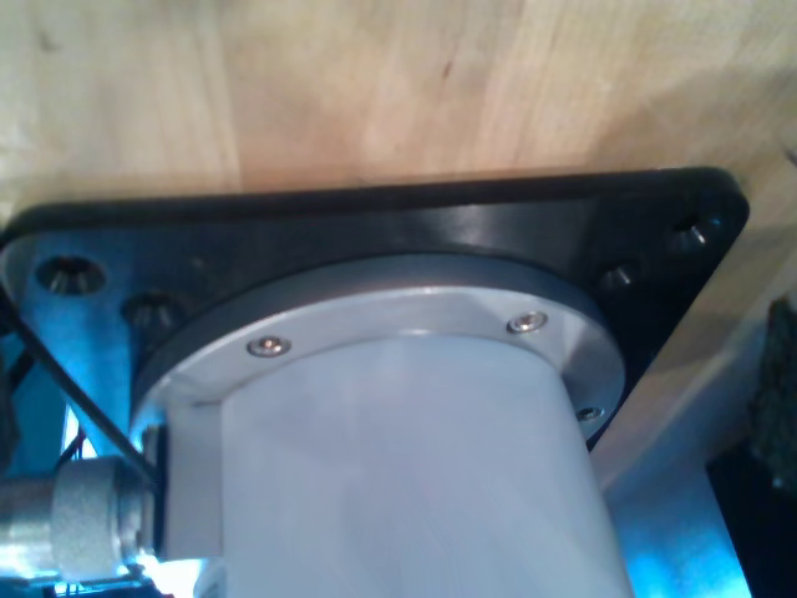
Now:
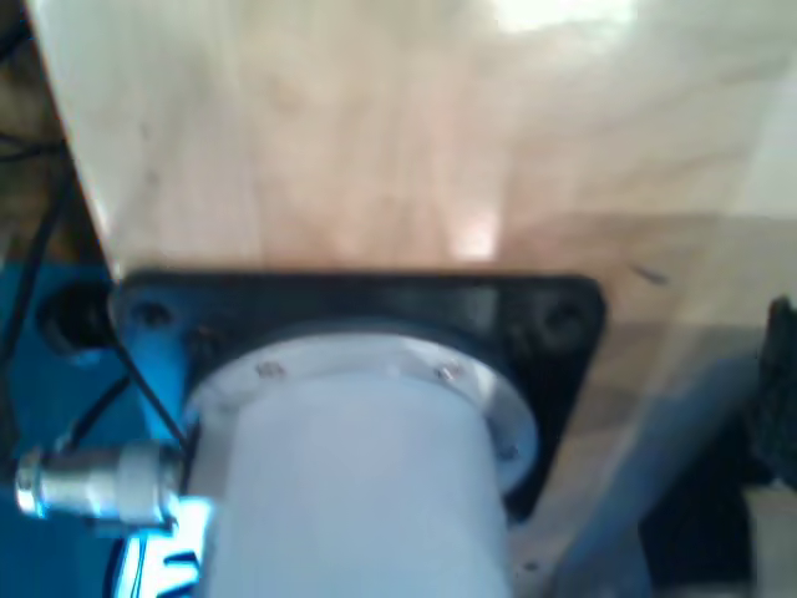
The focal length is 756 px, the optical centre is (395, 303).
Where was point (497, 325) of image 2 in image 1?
[584, 249]
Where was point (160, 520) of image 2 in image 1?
[123, 572]
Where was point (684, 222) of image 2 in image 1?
out of view
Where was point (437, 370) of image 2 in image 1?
[508, 324]
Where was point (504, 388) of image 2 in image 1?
[596, 337]
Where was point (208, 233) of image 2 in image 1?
[151, 140]
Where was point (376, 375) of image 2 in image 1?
[422, 337]
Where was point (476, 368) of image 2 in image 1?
[563, 317]
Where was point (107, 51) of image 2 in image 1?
out of view
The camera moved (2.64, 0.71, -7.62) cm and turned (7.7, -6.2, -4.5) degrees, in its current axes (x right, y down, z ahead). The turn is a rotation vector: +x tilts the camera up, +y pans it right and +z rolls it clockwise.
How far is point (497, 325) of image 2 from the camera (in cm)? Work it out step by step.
Match in image 1: (584, 249)
Lens distortion: small
Corrected for the turn = (584, 249) rotated by (-7.7, 6.2, 4.5) degrees = (674, 369)
Disparity in x = 674 - 497 = 177 px
Pixels from centre = 674 - 395 = 279 px
Depth = (focal length * move right - pixels from centre * move ahead) / disparity = (756 * 2.64 - 279 * (-7.62)) / 177 = (1995.84 - (-2125.98)) / 177 = 4121.82 / 177 = 23.3 cm
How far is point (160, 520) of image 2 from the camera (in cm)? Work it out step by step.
Match in image 1: (123, 572)
Lens distortion: small
Corrected for the turn = (123, 572) rotated by (-7.7, 6.2, 4.5) degrees = (175, 661)
Disparity in y = 661 - 520 = 141 px
Pixels from centre = 661 - 303 = 358 px
Depth = (focal length * move down - pixels from centre * move ahead) / disparity = (756 * 0.71 - 358 * (-7.62)) / 141 = (536.76 - (-2727.96)) / 141 = 3264.72 / 141 = 23.2 cm
